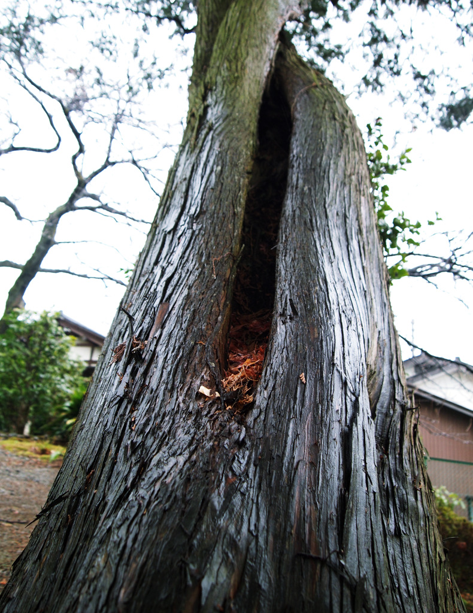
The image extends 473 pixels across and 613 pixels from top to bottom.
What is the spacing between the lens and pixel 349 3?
216 inches

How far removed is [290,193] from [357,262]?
24.6 inches

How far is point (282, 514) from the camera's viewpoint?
109cm

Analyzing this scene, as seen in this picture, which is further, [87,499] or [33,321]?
[33,321]

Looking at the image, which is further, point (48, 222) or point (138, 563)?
point (48, 222)

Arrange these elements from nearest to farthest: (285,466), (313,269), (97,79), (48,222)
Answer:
(285,466), (313,269), (97,79), (48,222)

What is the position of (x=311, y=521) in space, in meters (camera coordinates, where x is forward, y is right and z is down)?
(1.09, 0.23, 0.66)

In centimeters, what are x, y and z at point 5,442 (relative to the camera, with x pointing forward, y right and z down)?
(770, -503, 297)

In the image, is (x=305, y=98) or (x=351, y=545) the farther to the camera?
(x=305, y=98)

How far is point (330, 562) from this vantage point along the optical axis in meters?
1.02

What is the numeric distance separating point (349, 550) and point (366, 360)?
0.86m

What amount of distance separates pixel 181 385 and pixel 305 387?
493mm

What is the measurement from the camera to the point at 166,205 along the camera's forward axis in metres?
2.32

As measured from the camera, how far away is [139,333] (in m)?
1.67

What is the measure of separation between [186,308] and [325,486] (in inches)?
37.1

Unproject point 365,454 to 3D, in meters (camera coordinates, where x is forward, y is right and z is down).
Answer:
(1.33, 0.49, 0.56)

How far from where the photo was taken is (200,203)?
2.13 metres

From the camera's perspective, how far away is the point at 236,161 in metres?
2.38

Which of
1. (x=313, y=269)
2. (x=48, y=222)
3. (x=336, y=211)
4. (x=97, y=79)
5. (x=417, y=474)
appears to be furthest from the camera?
(x=48, y=222)

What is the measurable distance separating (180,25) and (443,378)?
1683 cm

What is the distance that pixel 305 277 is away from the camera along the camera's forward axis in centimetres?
179

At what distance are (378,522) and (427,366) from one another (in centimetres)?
618

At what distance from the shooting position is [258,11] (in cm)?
344
